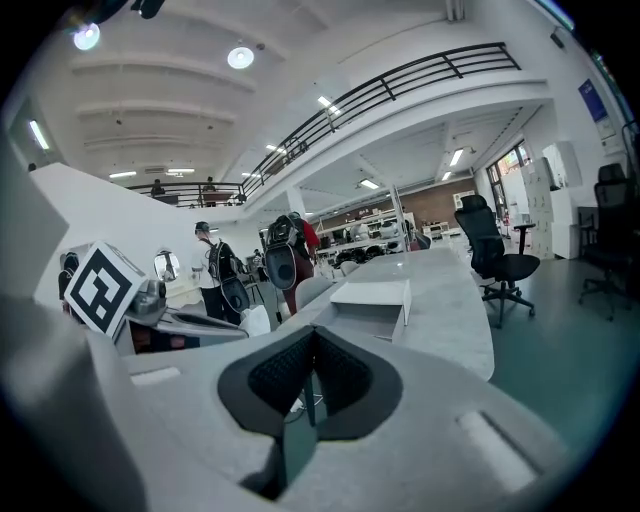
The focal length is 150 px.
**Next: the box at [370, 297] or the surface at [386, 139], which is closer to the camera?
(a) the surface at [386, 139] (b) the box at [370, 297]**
(b) the box at [370, 297]

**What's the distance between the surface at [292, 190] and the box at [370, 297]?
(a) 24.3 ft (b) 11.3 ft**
(b) 11.3 ft

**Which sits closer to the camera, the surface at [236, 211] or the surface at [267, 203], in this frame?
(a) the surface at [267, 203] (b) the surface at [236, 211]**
(a) the surface at [267, 203]

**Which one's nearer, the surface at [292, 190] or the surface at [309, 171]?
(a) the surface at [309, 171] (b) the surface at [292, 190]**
(a) the surface at [309, 171]

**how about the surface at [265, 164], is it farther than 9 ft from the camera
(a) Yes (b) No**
(a) Yes

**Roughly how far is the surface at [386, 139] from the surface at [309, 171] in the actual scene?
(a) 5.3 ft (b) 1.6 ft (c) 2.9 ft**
(a) 5.3 ft

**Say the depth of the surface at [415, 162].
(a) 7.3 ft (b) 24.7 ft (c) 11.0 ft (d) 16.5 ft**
(c) 11.0 ft

